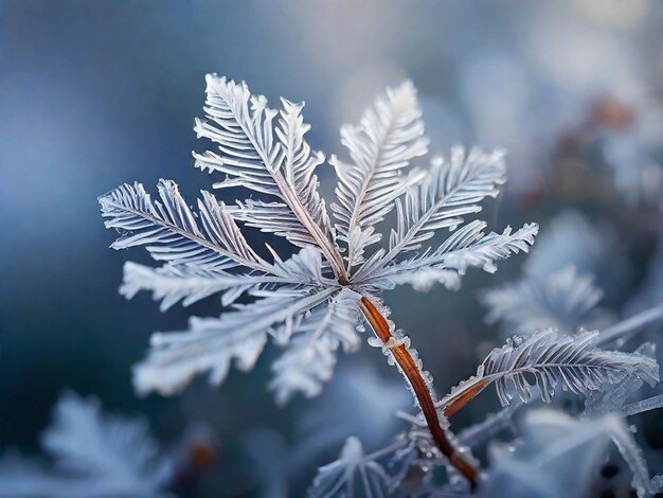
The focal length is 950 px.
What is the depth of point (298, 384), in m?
0.092
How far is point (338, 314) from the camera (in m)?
0.103
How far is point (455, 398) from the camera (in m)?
0.116
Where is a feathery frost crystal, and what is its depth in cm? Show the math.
Location: (303, 218)
Opposite edges: (125, 295), (503, 167)
Size in the image = sqrt((503 - 125)**2 + (295 - 167)**2) = 399 px
Real size ~ 4.8 cm
Depth = focal length * real size / size in the image = 950 * 4.8 / 399 = 11.4 cm
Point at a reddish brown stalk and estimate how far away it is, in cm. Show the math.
Location: (419, 391)
Opposite edges: (364, 298), (472, 488)
Size in the image = sqrt((472 - 364)**2 + (488 - 298)**2) = 219 px
Real size ~ 2.6 cm
Depth = focal length * real size / size in the image = 950 * 2.6 / 219 = 11.3 cm
